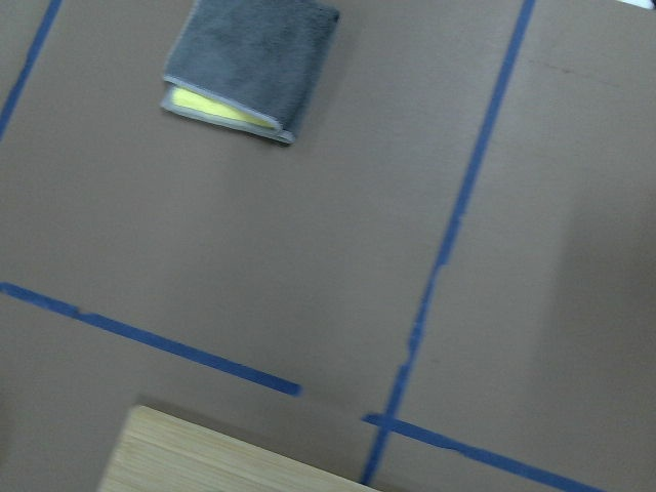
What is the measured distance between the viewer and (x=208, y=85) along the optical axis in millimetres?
398

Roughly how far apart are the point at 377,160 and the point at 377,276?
98 millimetres

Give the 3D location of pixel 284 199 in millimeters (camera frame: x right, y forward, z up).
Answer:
(-38, 398, 38)

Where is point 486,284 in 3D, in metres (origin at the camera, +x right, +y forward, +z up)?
(0.127, 0.383, -0.032)

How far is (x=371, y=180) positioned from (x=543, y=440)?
0.24 metres

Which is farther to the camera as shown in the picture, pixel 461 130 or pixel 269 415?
pixel 461 130

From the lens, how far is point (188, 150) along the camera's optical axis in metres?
0.41

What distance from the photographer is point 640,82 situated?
40.5 centimetres

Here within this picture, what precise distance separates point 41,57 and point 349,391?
39.5cm

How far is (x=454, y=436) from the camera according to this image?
1.207 feet

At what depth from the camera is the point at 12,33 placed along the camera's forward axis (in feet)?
1.39

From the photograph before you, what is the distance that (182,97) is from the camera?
403mm

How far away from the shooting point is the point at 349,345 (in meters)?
0.38

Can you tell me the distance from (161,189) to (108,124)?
7.6 cm

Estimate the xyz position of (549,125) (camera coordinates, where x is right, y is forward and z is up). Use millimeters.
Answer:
(187, 402, 101)

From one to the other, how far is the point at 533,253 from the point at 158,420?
1.064 feet

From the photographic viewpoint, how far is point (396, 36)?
1.367 feet

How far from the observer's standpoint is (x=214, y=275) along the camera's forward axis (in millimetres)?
391

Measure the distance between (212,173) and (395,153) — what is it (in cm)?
15.6

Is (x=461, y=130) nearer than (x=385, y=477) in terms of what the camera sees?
No

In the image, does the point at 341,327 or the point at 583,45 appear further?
the point at 583,45
